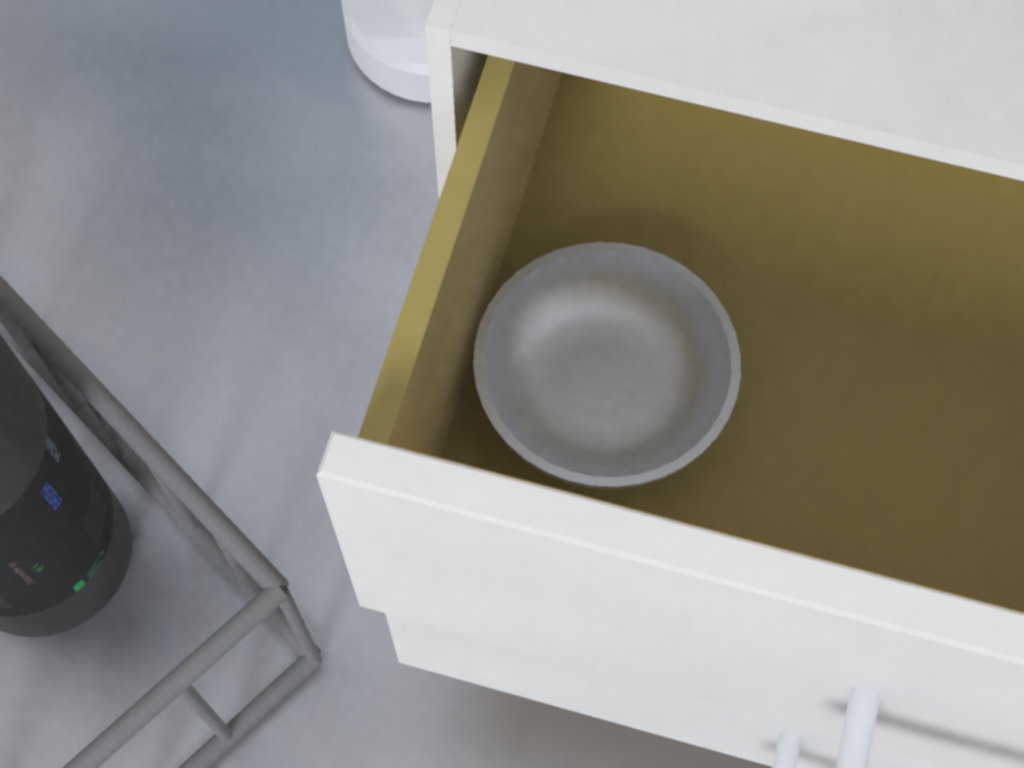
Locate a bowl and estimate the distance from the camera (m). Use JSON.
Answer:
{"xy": [607, 365], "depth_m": 0.507}

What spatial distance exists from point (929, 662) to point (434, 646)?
0.768 ft

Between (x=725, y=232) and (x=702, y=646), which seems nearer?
(x=702, y=646)

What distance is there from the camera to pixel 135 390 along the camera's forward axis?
31.66 inches

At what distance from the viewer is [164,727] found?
73.6 centimetres

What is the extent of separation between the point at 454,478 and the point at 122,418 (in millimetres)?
326

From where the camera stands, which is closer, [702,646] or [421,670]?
[702,646]

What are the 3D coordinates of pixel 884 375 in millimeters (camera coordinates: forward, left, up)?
(510, -124, 3)

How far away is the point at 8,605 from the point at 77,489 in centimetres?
7.2

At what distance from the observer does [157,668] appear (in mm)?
747

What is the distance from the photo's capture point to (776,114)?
1.320ft

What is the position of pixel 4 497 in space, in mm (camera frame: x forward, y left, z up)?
(607, 200, -45)

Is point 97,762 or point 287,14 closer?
point 97,762

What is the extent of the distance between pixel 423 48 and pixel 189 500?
322 mm

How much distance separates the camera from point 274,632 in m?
0.754

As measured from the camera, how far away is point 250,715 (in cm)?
72.7

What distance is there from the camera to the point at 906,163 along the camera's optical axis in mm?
543

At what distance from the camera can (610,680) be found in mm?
535
